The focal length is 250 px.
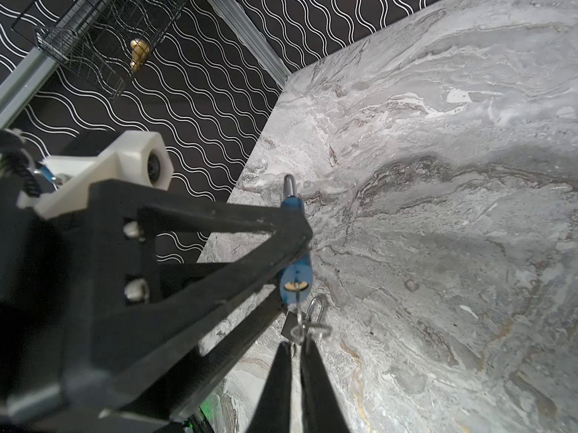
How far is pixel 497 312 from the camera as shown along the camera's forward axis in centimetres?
19.7

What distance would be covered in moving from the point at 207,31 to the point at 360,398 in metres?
0.76

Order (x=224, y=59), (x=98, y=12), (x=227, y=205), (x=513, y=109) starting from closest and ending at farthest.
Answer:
(x=227, y=205) < (x=513, y=109) < (x=98, y=12) < (x=224, y=59)

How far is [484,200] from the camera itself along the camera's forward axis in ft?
0.78

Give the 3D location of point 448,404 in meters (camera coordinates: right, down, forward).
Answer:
(0.125, 0.137, 0.194)

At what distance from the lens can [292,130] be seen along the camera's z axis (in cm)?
55.5

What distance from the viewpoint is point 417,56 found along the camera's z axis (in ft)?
1.28

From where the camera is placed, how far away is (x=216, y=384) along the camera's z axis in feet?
0.37

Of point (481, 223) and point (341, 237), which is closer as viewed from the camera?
point (481, 223)

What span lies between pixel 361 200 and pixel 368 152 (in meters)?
0.08

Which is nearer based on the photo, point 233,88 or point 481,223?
point 481,223

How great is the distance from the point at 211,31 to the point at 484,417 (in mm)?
805

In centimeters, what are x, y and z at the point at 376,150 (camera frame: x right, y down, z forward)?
(12.9, -9.1, 36.2)

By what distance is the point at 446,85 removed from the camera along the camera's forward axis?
32.8 centimetres

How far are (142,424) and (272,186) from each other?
1.443ft

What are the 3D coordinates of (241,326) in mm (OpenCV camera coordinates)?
(-22, 49, 121)

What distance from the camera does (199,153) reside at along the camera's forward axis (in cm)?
63.6

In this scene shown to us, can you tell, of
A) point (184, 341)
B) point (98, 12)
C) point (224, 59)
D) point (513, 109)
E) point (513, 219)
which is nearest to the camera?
point (184, 341)

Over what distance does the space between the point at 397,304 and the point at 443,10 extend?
0.45 m

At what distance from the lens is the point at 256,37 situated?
68.6 centimetres

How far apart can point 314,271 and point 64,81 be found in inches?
21.50

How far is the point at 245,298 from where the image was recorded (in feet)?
0.28

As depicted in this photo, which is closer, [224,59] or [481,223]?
[481,223]
